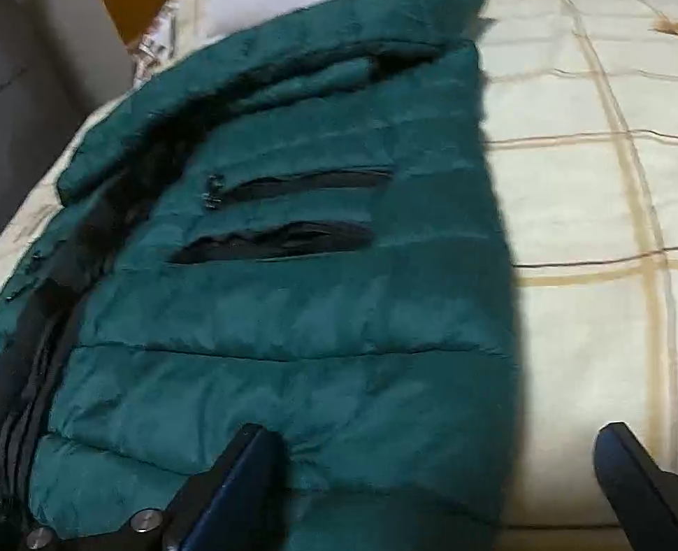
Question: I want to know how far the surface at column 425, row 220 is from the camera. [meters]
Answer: around 0.149 m

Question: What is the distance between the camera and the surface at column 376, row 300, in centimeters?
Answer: around 12.7 cm

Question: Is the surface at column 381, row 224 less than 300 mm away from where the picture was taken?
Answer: yes

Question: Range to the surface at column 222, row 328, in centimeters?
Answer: around 14.8 cm

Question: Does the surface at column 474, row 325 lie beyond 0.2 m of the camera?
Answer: no

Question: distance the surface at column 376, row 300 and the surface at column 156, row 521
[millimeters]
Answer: around 86 mm

